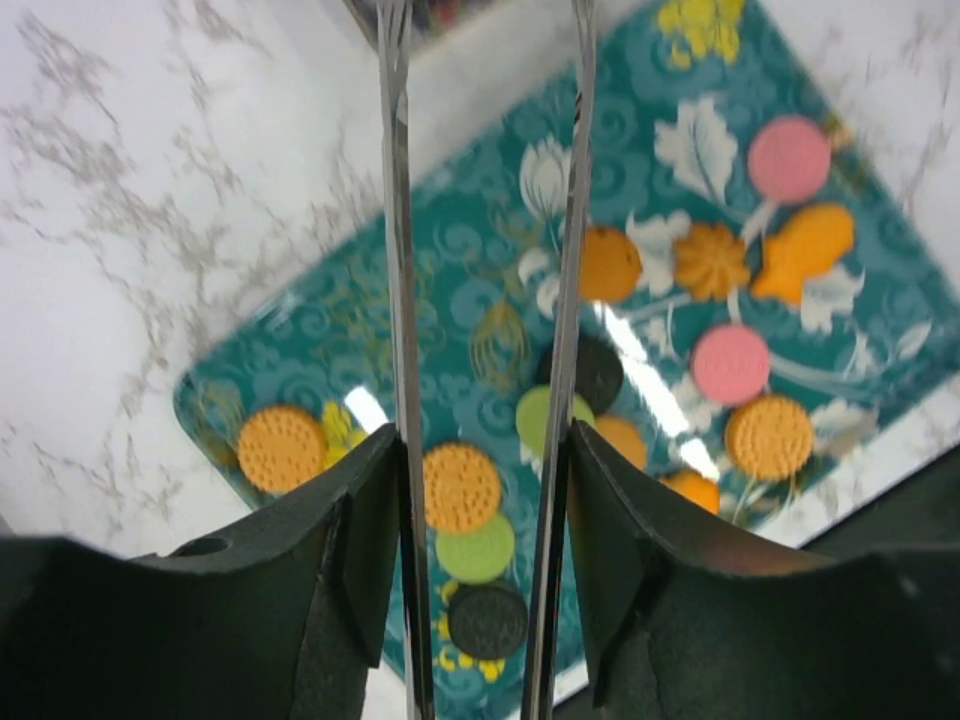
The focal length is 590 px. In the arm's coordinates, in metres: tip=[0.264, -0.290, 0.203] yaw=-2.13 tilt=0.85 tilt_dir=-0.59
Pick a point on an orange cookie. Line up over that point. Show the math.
Orange cookie: at (281, 446)
Spot straight below the gripper: (475, 387)
Error right in the picture ~ -0.104 m
Error up in the picture ~ -0.031 m
Picture right, in the arm's axes = (cos(yaw), sin(yaw)) = (cos(-2.13), sin(-2.13)) = (-0.531, -0.848)
Picture up, in the arm's axes = (-sin(yaw), cos(yaw)) = (0.848, -0.531)
Move = error right * picture right + error up * picture up = -0.104 * (-0.531, -0.848) + (-0.031) * (0.848, -0.531) = (0.029, 0.105) m
New position = tip + move = (0.264, -0.290) + (0.029, 0.105) = (0.293, -0.185) m
Length of the move = sqrt(0.029**2 + 0.105**2) = 0.109 m
Lined up already (within 0.02 m)? 0.109 >= 0.02, so no
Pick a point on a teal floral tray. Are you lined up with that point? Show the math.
Teal floral tray: at (695, 74)
Spot straight below the gripper: (475, 387)
Error right in the picture ~ 0.120 m
Error up in the picture ~ 0.170 m
Picture right, in the arm's axes = (cos(yaw), sin(yaw)) = (cos(-2.13), sin(-2.13)) = (-0.531, -0.848)
Picture up, in the arm's axes = (-sin(yaw), cos(yaw)) = (0.848, -0.531)
Move = error right * picture right + error up * picture up = 0.120 * (-0.531, -0.848) + 0.170 * (0.848, -0.531) = (0.080, -0.192) m
New position = tip + move = (0.264, -0.290) + (0.080, -0.192) = (0.344, -0.482) m
Length of the move = sqrt(0.080**2 + (-0.192)**2) = 0.208 m
Lined up (within 0.02 m)? 0.208 >= 0.02, so no
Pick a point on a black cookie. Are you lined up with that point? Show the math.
Black cookie: at (485, 614)
Spot straight below the gripper: (475, 387)
Error right in the picture ~ 0.005 m
Error up in the picture ~ -0.128 m
Picture right, in the arm's axes = (cos(yaw), sin(yaw)) = (cos(-2.13), sin(-2.13)) = (-0.531, -0.848)
Picture up, in the arm's axes = (-sin(yaw), cos(yaw)) = (0.848, -0.531)
Move = error right * picture right + error up * picture up = 0.005 * (-0.531, -0.848) + (-0.128) * (0.848, -0.531) = (-0.111, 0.064) m
New position = tip + move = (0.264, -0.290) + (-0.111, 0.064) = (0.153, -0.226) m
Length of the move = sqrt((-0.111)**2 + 0.064**2) = 0.128 m
Lined up (within 0.02 m)? 0.128 >= 0.02, so no
